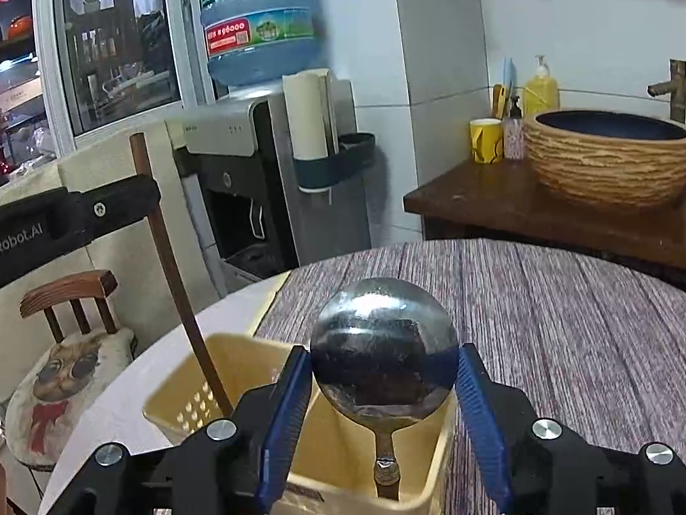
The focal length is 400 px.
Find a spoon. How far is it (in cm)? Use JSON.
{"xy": [384, 339], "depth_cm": 11.2}
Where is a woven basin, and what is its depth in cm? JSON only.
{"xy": [608, 159], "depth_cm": 55.6}
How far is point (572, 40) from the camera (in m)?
0.835
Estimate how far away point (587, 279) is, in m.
0.468
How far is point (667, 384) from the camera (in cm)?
29.4
